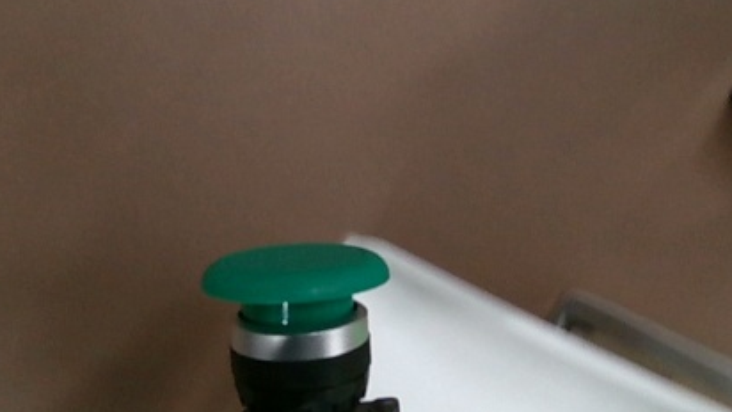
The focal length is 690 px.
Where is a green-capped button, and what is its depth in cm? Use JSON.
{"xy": [297, 288], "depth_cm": 13.7}
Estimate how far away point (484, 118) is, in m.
0.35
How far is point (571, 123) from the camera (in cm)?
36.0
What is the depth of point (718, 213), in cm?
38.6
